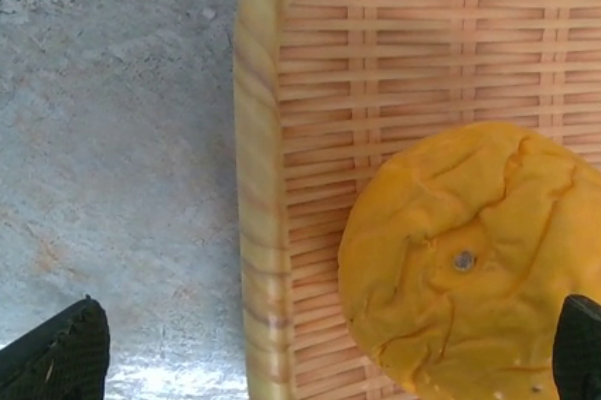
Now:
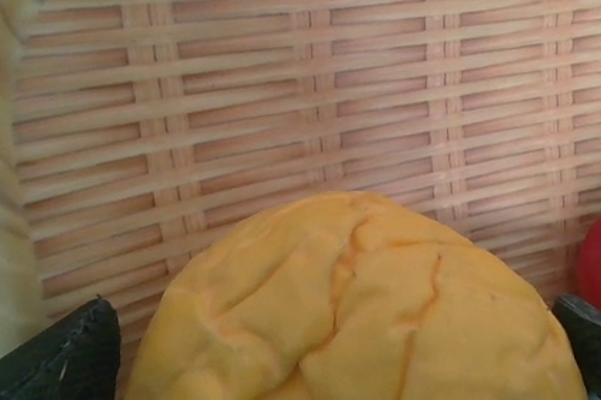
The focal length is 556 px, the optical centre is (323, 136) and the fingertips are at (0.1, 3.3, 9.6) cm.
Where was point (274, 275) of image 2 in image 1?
[467, 160]
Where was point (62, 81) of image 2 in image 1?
[309, 23]
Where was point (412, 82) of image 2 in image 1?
[530, 56]
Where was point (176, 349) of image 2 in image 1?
[395, 198]
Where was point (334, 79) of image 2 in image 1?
[475, 47]
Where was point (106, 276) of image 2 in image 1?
[318, 160]
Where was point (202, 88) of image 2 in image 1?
[389, 41]
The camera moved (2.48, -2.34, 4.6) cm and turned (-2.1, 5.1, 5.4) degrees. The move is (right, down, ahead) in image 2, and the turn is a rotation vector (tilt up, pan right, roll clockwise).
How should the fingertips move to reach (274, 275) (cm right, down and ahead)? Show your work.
Match in image 1: (467, 160)
Lens distortion: small
Without the rotation = (467, 160) rotated by (2.1, -5.1, -5.4) degrees = (416, 128)
Disparity in y = 128 − 275 = -147 px
Pixels from centre = 128 − 136 = -8 px
Depth = (focal length × move down − pixels from centre × move ahead) ÷ disparity = (556 × (-2.34) − (-8) × 4.6) ÷ (-147) = (-1301.04 − (-36.8)) ÷ (-147) = -1264.24 ÷ (-147) = 8.6 cm
Right of the camera = (x − centre x) × depth ÷ focal length = (274 − 323) × 8.6 ÷ 556 = -0.8 cm
Down from the camera = (y − centre y) × depth ÷ focal length = (275 − 136) × 8.6 ÷ 556 = 2.1 cm
From the fingertips = (right, down, depth) − fingertips = (-0.8, 2.1, 8.6) − (0.1, 3.3, 9.6) = (-0.9, -1.2, -1.0) cm
If I closed now, would that point be between the fingertips? maybe
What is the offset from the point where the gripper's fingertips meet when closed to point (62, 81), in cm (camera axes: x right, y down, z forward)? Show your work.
Match in image 1: (309, 23)
Lens distortion: small
Without the rotation = (309, 23) rotated by (2.1, -5.1, -5.4) degrees = (247, 5)
Disparity in x = 247 − 62 = 185 px
Pixels from centre = 247 − 323 = -76 px
Depth = (focal length × move right − pixels from centre × move ahead) ÷ disparity = (556 × 2.48 − (-76) × 4.6) ÷ 185 = (1378.88 − (-349.6)) ÷ 185 = 1728.48 ÷ 185 = 9.3 cm
Right of the camera = (x − centre x) × depth ÷ focal length = (62 − 323) × 9.3 ÷ 556 = -4.4 cm
Down from the camera = (y − centre y) × depth ÷ focal length = (81 − 136) × 9.3 ÷ 556 = -0.9 cm
From the fingertips = (right, down, depth) − fingertips = (-4.4, -0.9, 9.3) − (0.1, 3.3, 9.6) = (-4.5, -4.2, -0.3) cm
If I closed now, would that point be between the fingertips? no
